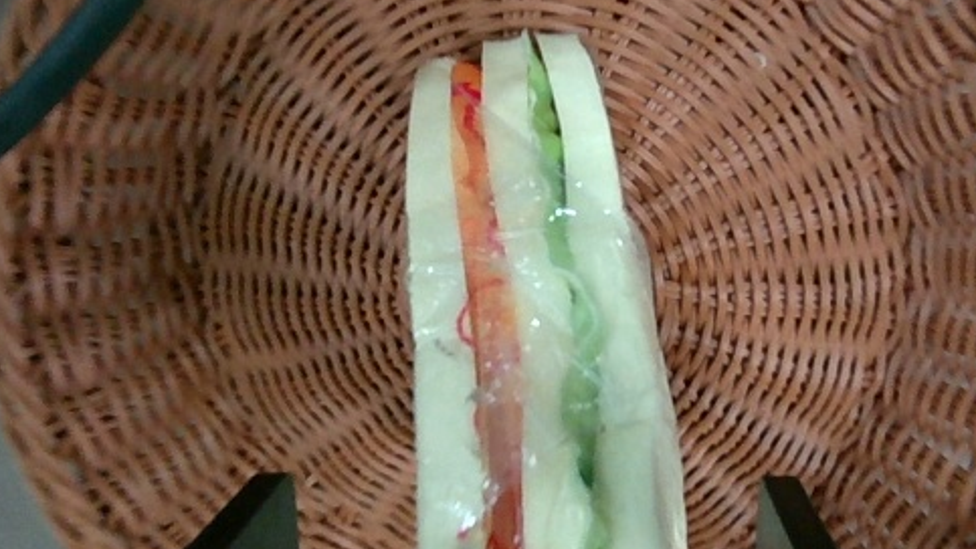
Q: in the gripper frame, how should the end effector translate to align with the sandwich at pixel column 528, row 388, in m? Left: 0.000 m / up: 0.023 m.
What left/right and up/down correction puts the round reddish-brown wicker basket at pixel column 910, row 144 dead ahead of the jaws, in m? Right: 0.099 m / up: 0.068 m.
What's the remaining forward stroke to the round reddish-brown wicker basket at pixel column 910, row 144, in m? Approximately 0.060 m.
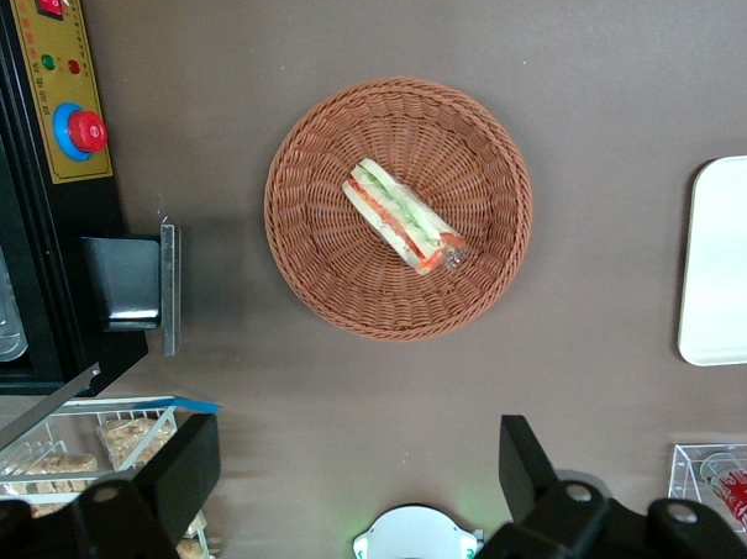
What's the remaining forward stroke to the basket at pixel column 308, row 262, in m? Approximately 0.410 m.
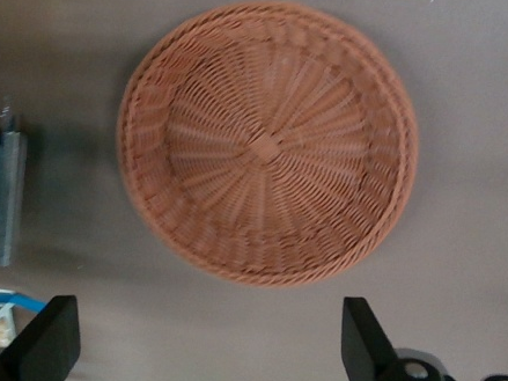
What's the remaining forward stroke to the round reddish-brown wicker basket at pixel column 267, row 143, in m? Approximately 0.317 m.
